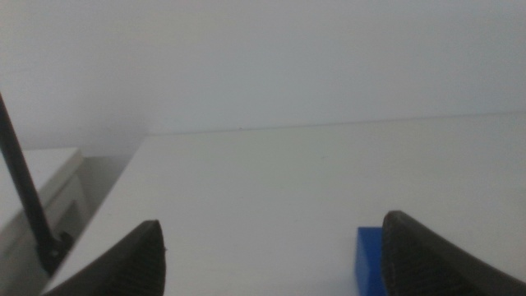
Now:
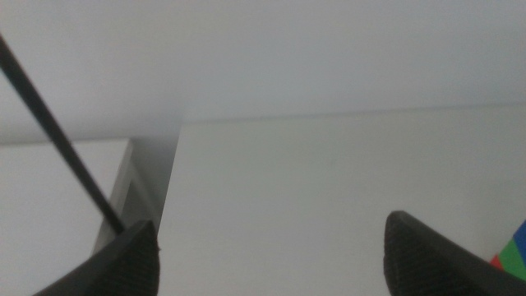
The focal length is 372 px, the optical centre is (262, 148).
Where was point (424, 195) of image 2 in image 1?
[429, 181]
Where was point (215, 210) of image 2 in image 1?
[165, 202]
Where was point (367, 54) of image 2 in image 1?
[346, 45]
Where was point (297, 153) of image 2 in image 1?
[272, 153]
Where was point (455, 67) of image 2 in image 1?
[440, 64]
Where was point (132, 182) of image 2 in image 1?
[69, 202]
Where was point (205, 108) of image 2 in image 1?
[170, 115]
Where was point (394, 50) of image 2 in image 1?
[373, 40]
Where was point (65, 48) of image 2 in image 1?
[21, 29]
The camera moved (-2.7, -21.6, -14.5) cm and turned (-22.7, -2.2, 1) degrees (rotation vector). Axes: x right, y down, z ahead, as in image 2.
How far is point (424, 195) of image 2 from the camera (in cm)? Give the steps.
In image 1: (429, 181)
Lens distortion: small
Corrected for the turn = (429, 181) rotated by (22.7, 2.2, -1) degrees = (454, 26)
Shift in y = 26 - 195 = -169 px
Pixels from centre = 26 - 148 = -122 px
Depth = (focal length · move down - pixels from centre · move ahead) / shift = (372 · (-21.6) - (-122) · (-14.5)) / (-169) = (-8035.2 - 1769) / (-169) = -9804.2 / (-169) = 58.0 cm
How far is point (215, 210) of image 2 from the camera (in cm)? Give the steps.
In image 1: (165, 202)
Lens distortion: small
Corrected for the turn = (165, 202) rotated by (22.7, 2.2, -1) degrees = (178, 54)
Shift in y = 54 - 210 = -156 px
Pixels from centre = 54 - 148 = -94 px
Depth = (focal length · move down - pixels from centre · move ahead) / shift = (372 · (-21.6) - (-94) · (-14.5)) / (-156) = (-8035.2 - 1363) / (-156) = -9398.2 / (-156) = 60.2 cm
